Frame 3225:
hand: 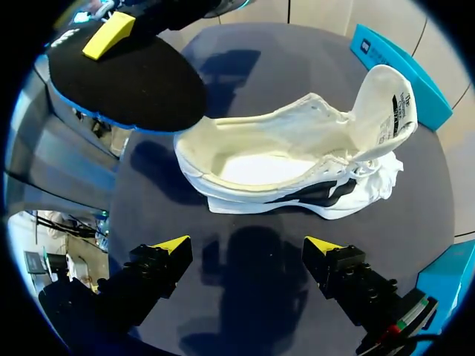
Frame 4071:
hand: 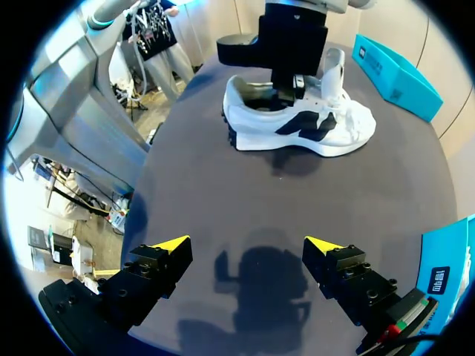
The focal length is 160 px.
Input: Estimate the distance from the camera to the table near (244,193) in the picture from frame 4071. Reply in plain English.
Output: I'd say 24.9 cm.
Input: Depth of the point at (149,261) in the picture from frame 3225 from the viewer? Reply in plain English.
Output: 6.1 cm or so.
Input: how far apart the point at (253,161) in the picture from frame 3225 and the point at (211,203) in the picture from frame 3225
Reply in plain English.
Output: ~7.1 cm
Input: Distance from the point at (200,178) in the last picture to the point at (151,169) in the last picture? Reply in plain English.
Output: Approximately 13.1 cm.
